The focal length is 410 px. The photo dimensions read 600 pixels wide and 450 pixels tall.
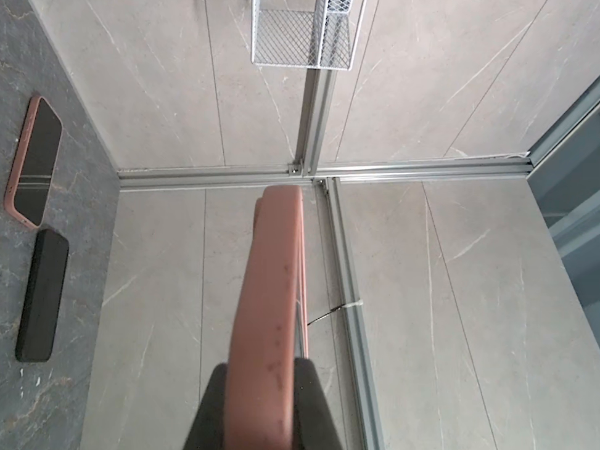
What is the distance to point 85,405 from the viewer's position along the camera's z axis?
0.69 m

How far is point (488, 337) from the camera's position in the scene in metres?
0.87

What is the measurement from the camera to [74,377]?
64.7cm

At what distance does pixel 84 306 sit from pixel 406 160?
2.378 ft

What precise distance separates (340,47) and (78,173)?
449 mm

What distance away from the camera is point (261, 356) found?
0.08 m

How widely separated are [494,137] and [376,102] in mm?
321

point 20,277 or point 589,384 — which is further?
point 589,384

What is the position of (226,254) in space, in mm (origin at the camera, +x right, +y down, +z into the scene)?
(-161, 54, 894)

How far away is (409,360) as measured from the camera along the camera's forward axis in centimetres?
84.0

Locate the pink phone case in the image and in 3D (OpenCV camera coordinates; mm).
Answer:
(264,316), at (-7, 15, 80)

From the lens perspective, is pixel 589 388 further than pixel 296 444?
Yes

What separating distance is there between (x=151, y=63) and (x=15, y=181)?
286mm

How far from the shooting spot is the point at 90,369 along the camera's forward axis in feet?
2.33

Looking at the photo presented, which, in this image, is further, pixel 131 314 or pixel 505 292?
pixel 505 292

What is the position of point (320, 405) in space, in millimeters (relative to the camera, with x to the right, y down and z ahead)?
(3, 31, 85)

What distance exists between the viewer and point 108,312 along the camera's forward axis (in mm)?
822

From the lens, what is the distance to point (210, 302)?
85.4 cm
